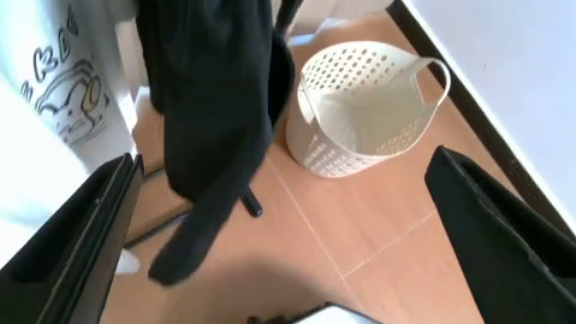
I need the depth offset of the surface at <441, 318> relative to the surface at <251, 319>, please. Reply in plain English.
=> 0.26 metres more distance.
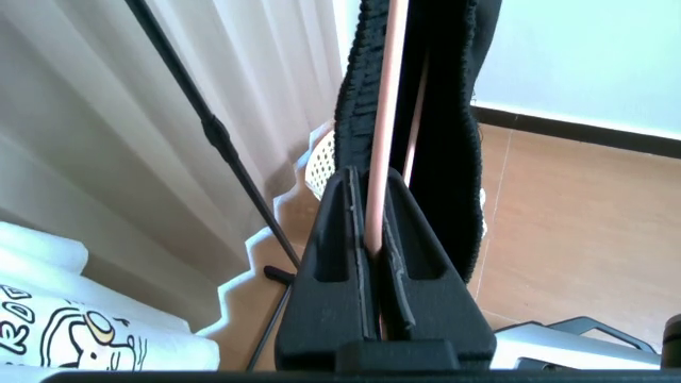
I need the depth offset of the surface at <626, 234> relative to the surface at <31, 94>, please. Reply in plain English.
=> 0.60 metres more distance.
